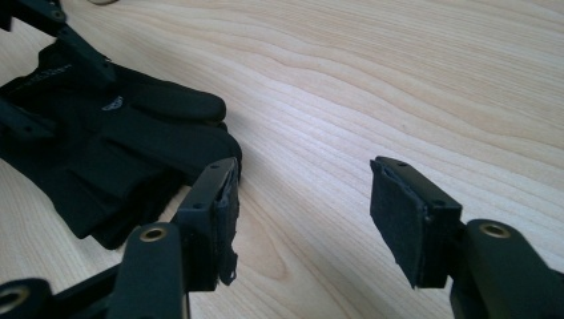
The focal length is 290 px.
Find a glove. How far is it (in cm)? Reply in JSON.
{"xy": [123, 142], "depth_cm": 17.1}
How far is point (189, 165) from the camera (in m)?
0.15
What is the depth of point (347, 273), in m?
0.13
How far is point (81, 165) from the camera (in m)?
0.17
